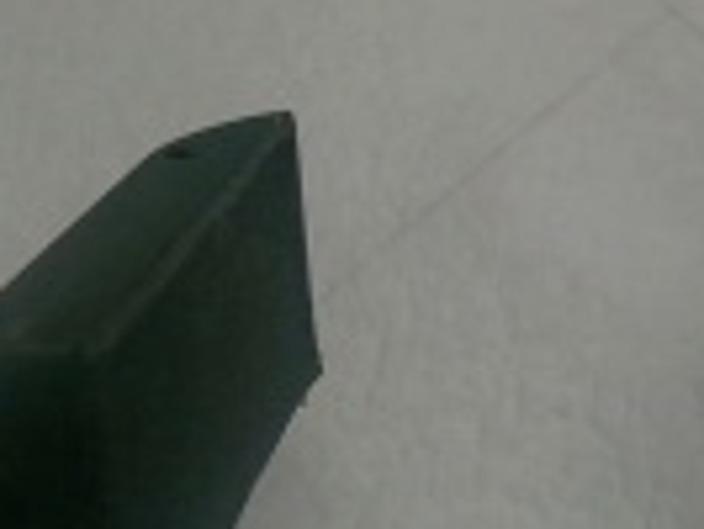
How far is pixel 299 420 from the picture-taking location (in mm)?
143

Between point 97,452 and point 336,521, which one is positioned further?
point 336,521

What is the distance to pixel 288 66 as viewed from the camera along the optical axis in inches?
6.58

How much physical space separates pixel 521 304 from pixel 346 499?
3.0 centimetres

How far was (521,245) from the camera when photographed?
0.479ft

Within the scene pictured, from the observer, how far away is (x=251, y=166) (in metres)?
0.09

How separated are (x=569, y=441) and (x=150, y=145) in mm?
71

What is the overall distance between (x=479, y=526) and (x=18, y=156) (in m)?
0.08

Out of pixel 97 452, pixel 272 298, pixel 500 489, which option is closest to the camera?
pixel 97 452

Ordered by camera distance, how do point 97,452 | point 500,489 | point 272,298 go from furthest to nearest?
point 500,489
point 272,298
point 97,452

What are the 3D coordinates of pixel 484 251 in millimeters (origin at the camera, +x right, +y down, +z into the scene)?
(17, -2, 147)

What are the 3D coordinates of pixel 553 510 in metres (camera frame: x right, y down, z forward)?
(0.023, 0.027, 0.131)

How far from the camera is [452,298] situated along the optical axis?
0.476ft

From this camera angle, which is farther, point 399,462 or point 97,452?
point 399,462

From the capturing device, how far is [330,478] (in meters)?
0.14

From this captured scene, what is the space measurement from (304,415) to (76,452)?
0.07 meters

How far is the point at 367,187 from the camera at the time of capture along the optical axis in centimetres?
15.5

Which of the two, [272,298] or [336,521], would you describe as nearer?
[272,298]

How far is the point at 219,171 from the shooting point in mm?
90

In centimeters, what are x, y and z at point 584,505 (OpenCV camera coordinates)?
(2.6, 2.7, 13.0)

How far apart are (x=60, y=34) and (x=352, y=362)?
0.07 metres

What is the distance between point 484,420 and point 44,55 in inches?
3.38

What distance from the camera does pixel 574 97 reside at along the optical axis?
0.504ft
